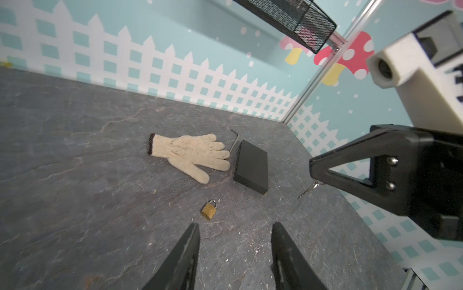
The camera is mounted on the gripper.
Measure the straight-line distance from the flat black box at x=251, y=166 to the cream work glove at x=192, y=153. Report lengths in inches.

6.8in

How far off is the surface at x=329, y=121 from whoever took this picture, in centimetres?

78.6cm

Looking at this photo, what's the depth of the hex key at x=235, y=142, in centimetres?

56.9cm

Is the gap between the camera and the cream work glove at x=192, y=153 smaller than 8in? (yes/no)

no

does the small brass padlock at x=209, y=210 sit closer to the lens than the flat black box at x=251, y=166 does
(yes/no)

yes

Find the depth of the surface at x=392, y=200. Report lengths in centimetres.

13.9cm

